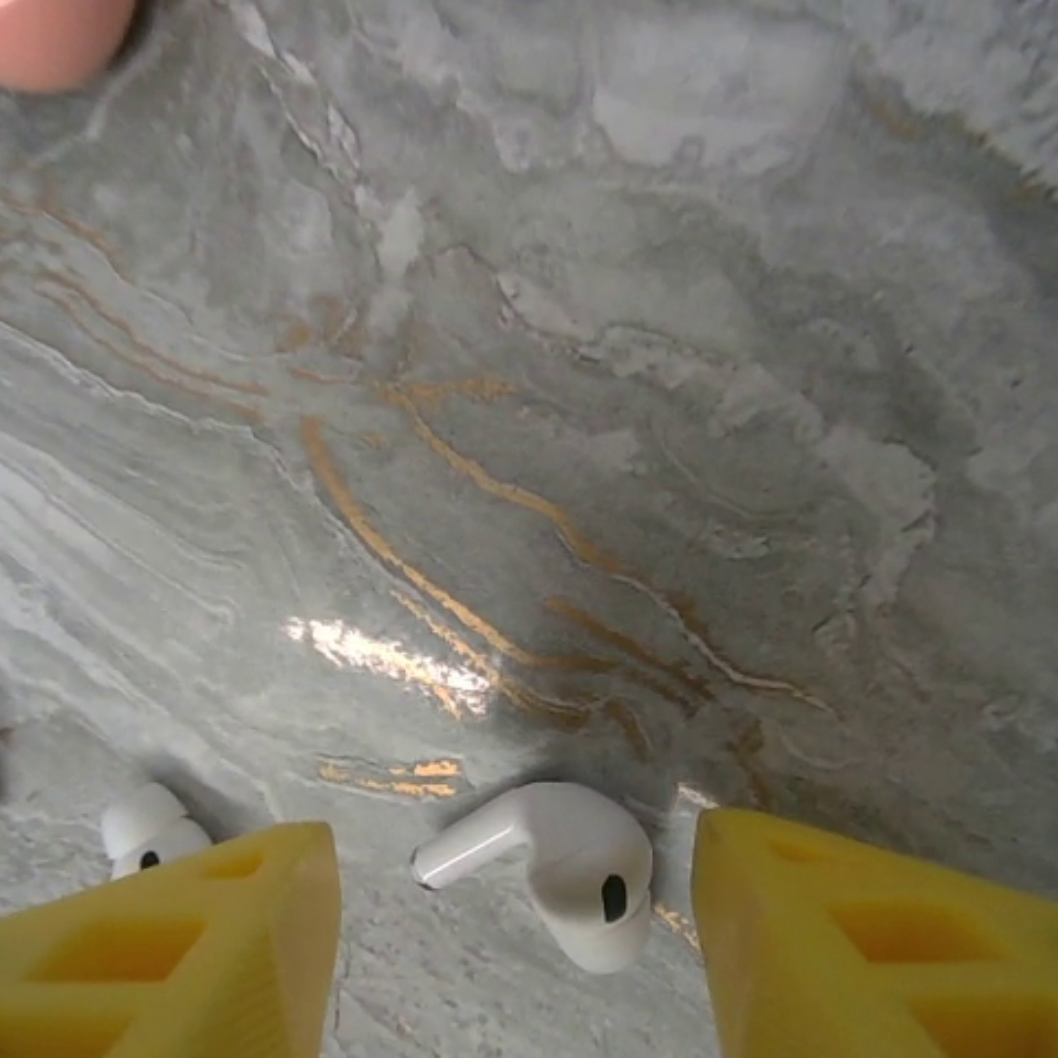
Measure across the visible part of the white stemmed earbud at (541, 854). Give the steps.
True size ≈ 2.5 cm
Endpoints: (467, 816), (651, 912)
Apparent size = √((651 - 467)² + (912 - 816)²) = 208 px
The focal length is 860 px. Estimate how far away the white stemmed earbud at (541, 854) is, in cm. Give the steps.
Distance = focal length · true size / apparent size = 860 · 2.5 / 208 = 10.3 cm
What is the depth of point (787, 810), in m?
0.099
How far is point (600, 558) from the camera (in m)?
0.101
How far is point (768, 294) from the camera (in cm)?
8.8
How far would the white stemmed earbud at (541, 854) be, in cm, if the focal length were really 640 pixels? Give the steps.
Distance = focal length · true size / apparent size = 640 · 2.5 / 208 = 7.7 cm
